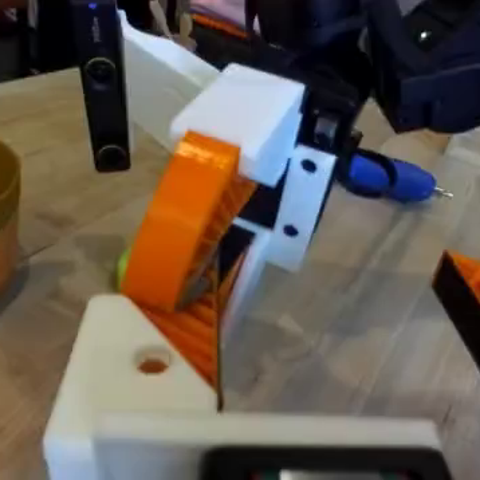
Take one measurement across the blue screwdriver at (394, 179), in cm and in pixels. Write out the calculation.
True size ≈ 4.5 cm
Opposite edges: (389, 197), (401, 161)
Size in the image = √((401 − 389)² + (197 − 161)²) = 38 px
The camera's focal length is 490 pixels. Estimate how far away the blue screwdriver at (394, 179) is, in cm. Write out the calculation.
Depth = focal length × true size ÷ size in the image = 490 × 4.5 ÷ 38 = 58.0 cm
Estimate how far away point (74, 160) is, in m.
0.556
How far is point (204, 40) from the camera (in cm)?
87.5
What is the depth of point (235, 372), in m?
0.358
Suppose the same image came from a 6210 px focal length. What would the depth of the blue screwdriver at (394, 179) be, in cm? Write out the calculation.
Depth = focal length × true size ÷ size in the image = 6210 × 4.5 ÷ 38 = 735.4 cm
